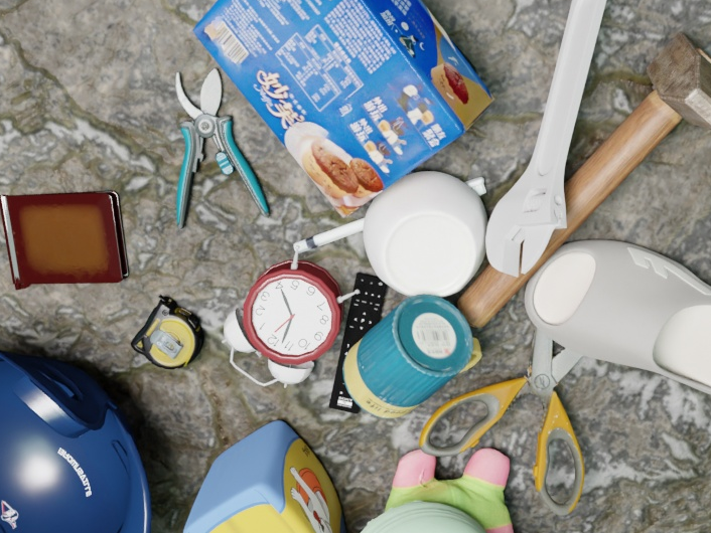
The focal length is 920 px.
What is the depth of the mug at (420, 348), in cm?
83.5
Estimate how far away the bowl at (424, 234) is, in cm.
82.2
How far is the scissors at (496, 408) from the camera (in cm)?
87.1
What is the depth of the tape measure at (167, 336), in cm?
89.2
